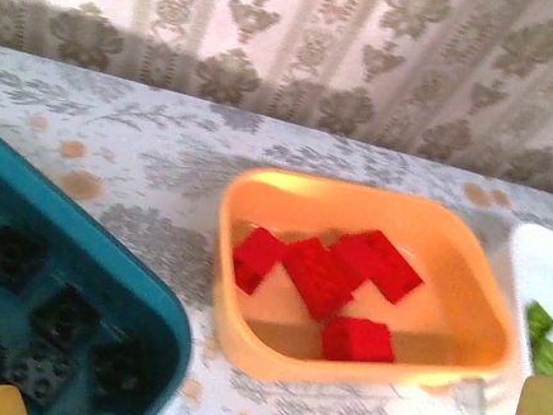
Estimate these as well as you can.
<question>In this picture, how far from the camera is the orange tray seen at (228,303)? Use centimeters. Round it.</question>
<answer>About 31 cm</answer>
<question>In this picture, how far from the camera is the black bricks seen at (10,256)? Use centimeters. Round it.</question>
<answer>About 31 cm</answer>
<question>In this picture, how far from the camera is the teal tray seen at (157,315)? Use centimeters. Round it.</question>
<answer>About 31 cm</answer>
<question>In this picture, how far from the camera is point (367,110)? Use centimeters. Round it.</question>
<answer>About 57 cm</answer>
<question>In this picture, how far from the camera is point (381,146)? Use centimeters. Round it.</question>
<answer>About 61 cm</answer>
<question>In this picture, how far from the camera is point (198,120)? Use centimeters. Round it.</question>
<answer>About 49 cm</answer>
